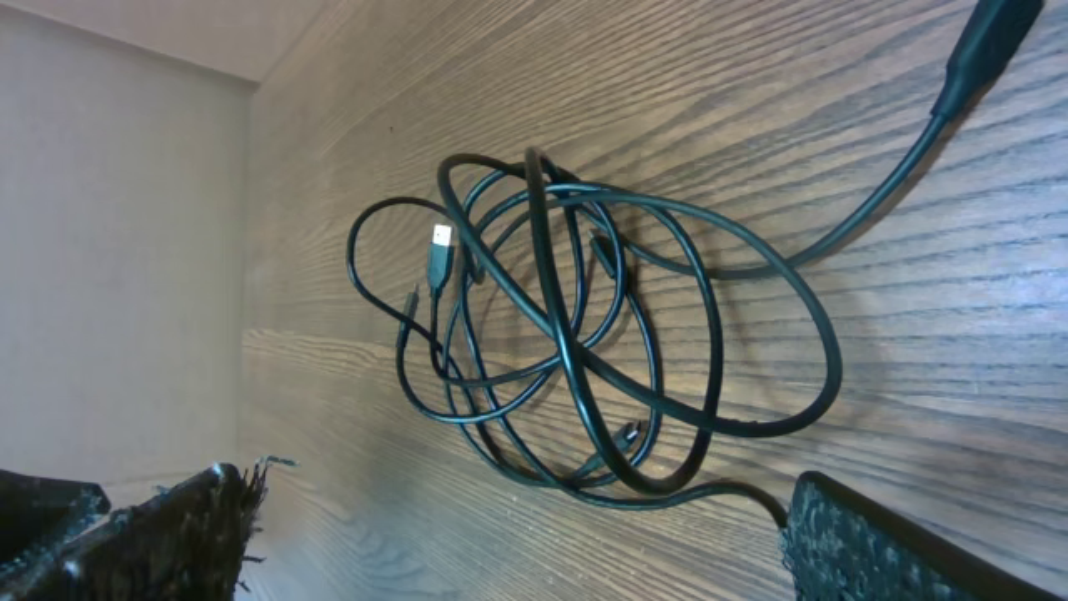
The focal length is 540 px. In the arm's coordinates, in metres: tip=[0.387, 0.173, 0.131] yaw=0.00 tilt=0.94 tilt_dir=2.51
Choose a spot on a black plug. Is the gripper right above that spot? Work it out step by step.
Black plug: pixel (977, 49)
Spot straight below the gripper: (808, 423)
Gap right in the picture ≈ 0.046 m
Gap up in the picture ≈ 0.110 m
Picture right, in the arm's axes = (cos(yaw), sin(yaw)) = (cos(0.00), sin(0.00)) = (1.000, 0.000)
Picture up, in the arm's axes = (-sin(yaw), cos(yaw)) = (0.000, 1.000)
Move = gap right × picture right + gap up × picture up = 0.046 × (1.000, 0.000) + 0.110 × (0.000, 1.000) = (0.046, 0.110) m
New position = tip + move = (0.387, 0.173) + (0.046, 0.110) = (0.433, 0.283) m
Distance to move = √(0.046² + 0.110²) = 0.119 m
Lined up (within 0.02 m)? 0.119 ≥ 0.02, so no
